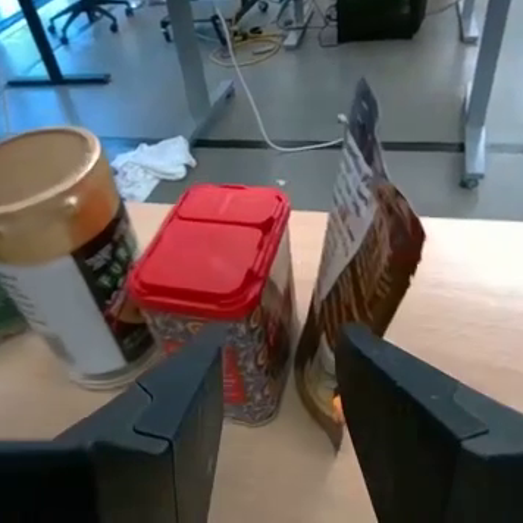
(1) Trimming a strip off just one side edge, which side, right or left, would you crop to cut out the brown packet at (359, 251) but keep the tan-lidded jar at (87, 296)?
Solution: right
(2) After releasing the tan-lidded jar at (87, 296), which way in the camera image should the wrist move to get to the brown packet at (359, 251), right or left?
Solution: right
